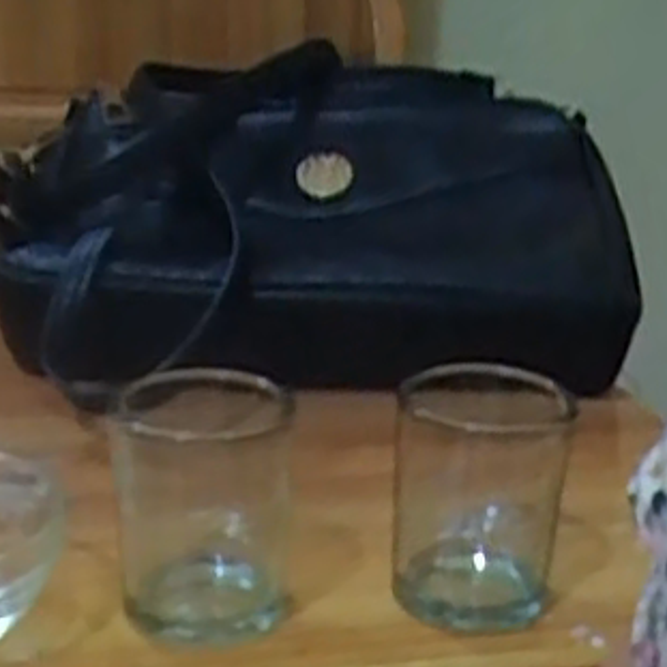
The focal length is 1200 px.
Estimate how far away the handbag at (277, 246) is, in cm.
56.7
